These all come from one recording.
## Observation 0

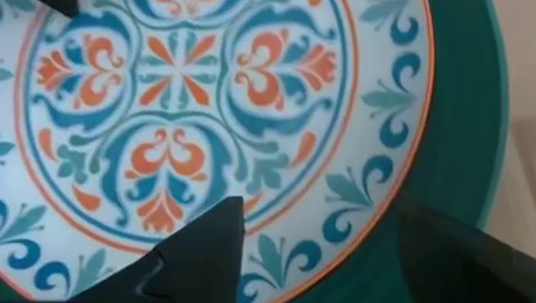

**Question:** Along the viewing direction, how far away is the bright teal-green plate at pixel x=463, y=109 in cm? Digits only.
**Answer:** 13.9

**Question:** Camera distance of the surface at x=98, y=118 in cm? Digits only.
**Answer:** 18.3

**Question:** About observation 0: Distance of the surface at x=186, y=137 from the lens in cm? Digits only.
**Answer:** 17.4

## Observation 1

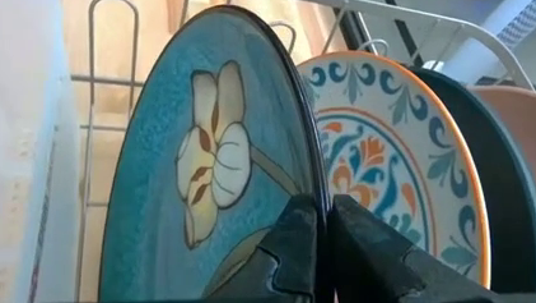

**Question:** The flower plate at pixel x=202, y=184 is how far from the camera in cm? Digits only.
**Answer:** 19.2

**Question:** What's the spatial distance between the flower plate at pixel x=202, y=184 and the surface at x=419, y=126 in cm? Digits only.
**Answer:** 10.0

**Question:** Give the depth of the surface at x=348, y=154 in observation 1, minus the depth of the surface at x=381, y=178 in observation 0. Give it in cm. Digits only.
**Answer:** 7.2

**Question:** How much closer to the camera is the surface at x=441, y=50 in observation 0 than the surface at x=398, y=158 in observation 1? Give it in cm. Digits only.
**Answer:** 4.4

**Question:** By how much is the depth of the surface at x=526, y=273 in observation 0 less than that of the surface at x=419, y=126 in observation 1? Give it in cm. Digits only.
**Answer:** 11.4

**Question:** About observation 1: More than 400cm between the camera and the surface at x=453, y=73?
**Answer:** no

